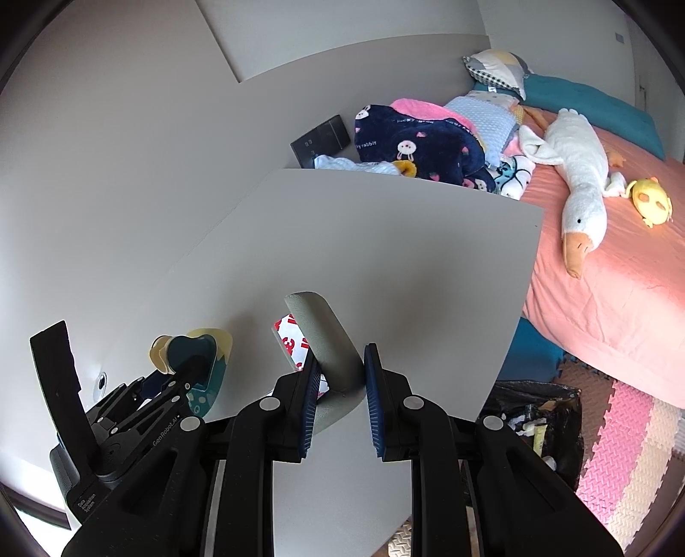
Does pixel (430,265) fall at a range of less than 10 cm from the camera? (yes/no)
Answer:
No
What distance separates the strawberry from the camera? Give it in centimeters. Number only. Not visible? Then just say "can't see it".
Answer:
can't see it
Estimate, in the real 3D scene, the distance from pixel (212,154) to pixel (545,203). Give it in centimeters. Number only.
Answer:
83.4
Find the trash bag. Give the pixel, then the depth in centimeters. Not visible? Then just say "can't see it".
Answer:
(540,411), 60.6 cm
